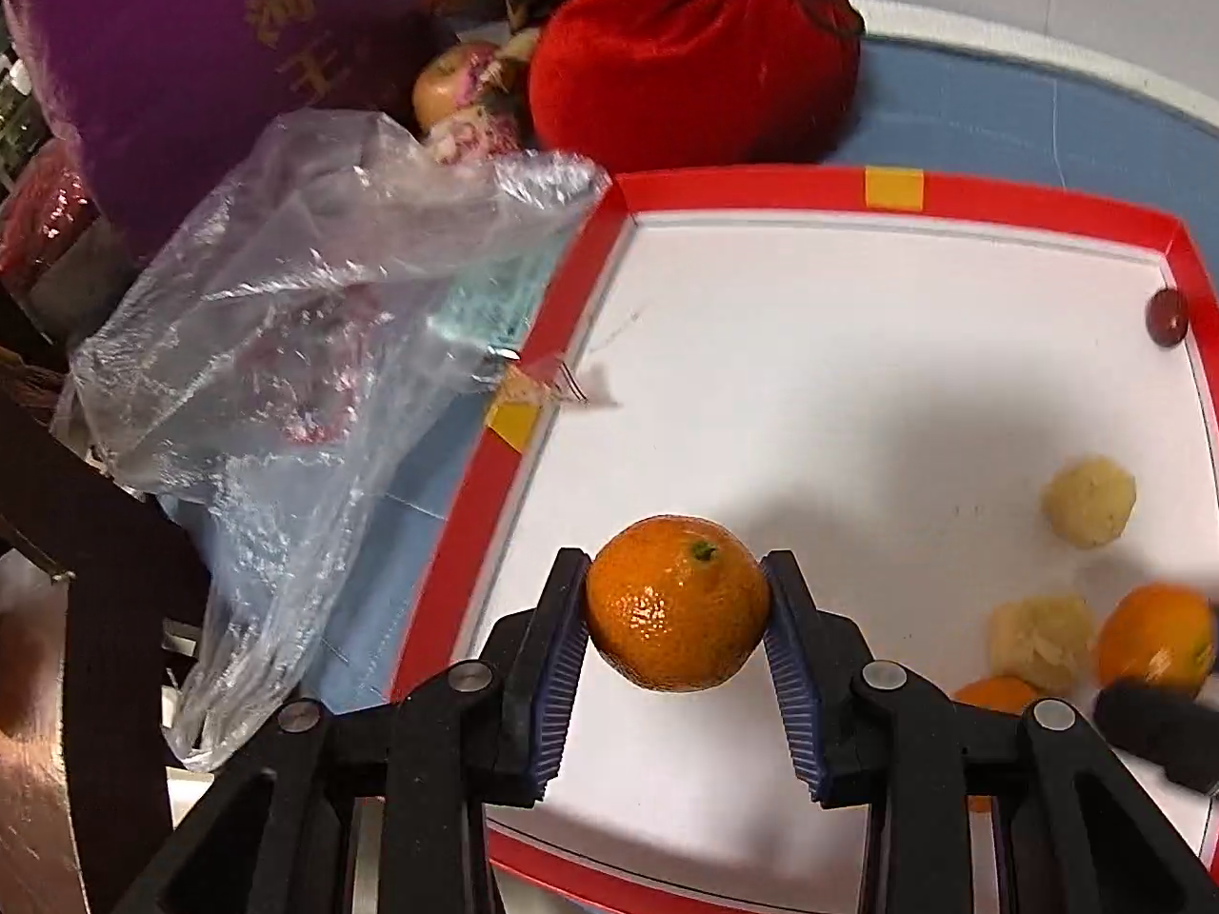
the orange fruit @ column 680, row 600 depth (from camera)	3.7 inches.
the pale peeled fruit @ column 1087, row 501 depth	5.3 inches.
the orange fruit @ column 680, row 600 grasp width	1.3 inches.
